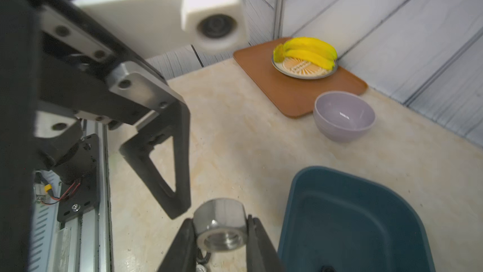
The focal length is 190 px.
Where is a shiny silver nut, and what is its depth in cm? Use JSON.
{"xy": [220, 216], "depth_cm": 7.6}
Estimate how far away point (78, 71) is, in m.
0.099
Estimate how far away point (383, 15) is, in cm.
47.9
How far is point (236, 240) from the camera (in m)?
0.084
